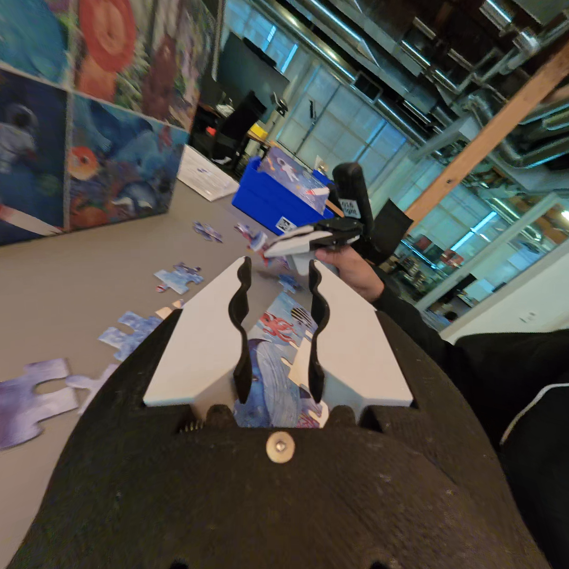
Quick one: depth of the surface at (129, 378)?
Answer: 6.8 centimeters
the depth at the tall picture-covered puzzle box seen at (92, 123)?
Answer: 18.8 centimeters
How far does the camera sit from the partly joined puzzle seen at (271, 363)?
Answer: 24.8 centimeters
For this image, determine the depth of the blue bin seen at (277, 200).
Answer: 53.7 centimeters
